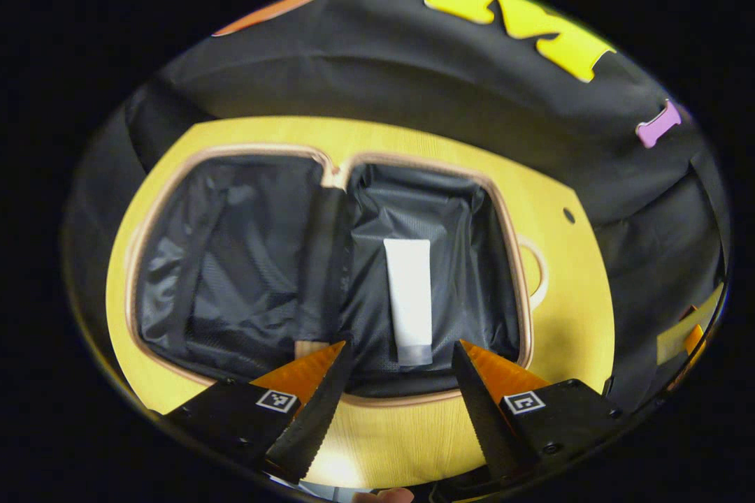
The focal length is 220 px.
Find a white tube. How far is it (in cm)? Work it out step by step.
Position in the image: (409, 297)
Edge pixels: (390, 303), (431, 301)
Apparent span = √((431 - 390)² + (303 - 301)²) = 41 px
True span ≈ 4.9 cm
Distance from the camera = focal length · true span / apparent span = 220 · 4.9 / 41 = 26.3 cm
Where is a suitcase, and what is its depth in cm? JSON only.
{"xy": [242, 265], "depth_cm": 16.8}
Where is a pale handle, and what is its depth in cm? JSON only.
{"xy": [537, 272], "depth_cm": 35.4}
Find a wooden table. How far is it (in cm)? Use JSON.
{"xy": [564, 307], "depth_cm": 35.2}
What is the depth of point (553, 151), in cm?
40.6
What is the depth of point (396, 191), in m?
0.30
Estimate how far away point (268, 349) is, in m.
0.15
